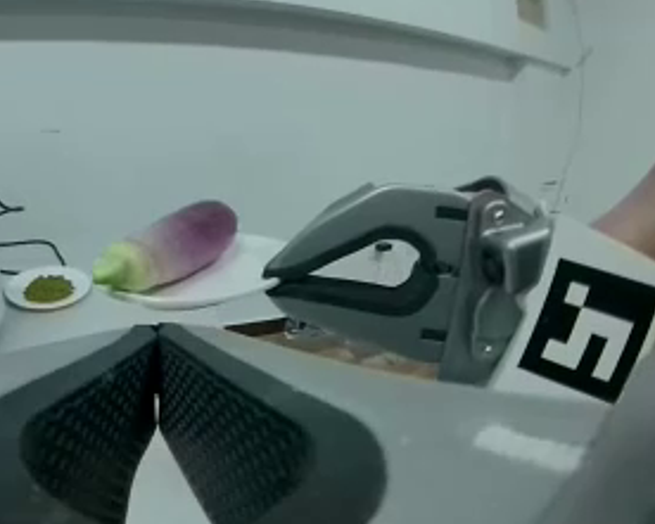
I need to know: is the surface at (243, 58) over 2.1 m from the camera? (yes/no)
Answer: no
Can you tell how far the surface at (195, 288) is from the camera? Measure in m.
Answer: Roughly 0.199 m from the viewpoint.
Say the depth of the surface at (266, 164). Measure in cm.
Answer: About 148.1 cm.
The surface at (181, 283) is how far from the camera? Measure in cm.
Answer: Estimated at 19.8 cm.
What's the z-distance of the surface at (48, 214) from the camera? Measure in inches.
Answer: That's 41.7 in.
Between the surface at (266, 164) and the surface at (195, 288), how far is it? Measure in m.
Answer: Around 1.359 m, point to point.
